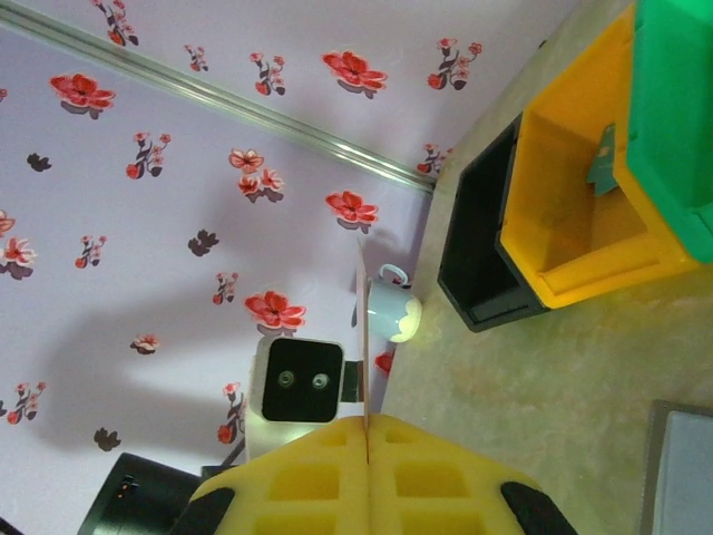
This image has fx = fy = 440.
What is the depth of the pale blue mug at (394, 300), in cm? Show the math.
Real size ≈ 12.9 cm
Edges: (394, 265), (394, 341)
Size in the image = 341 - 265 = 76 px
Distance from the camera = focal length * real size / size in the image = 440 * 12.9 / 76 = 74.7 cm
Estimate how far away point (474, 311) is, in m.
0.438
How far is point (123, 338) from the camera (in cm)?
75.2
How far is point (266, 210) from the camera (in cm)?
88.7
